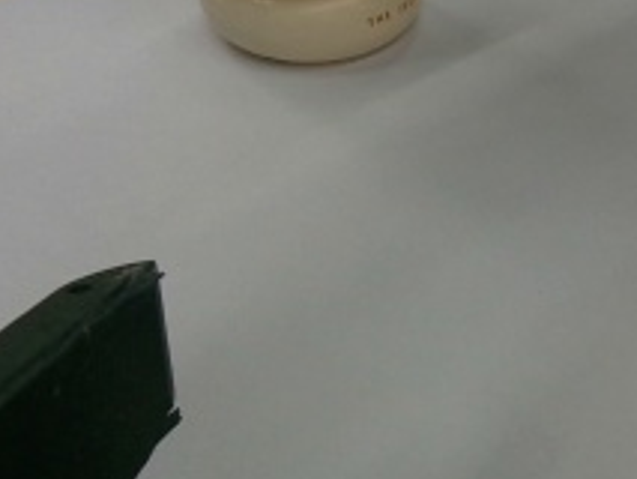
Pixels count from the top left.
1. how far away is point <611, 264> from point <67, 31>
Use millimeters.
272 millimeters
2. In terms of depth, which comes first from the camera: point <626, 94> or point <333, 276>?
Point <333, 276>
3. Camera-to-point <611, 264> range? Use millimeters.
205 millimeters
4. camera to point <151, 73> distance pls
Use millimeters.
303 millimeters
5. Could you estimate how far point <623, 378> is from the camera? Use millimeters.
177 millimeters
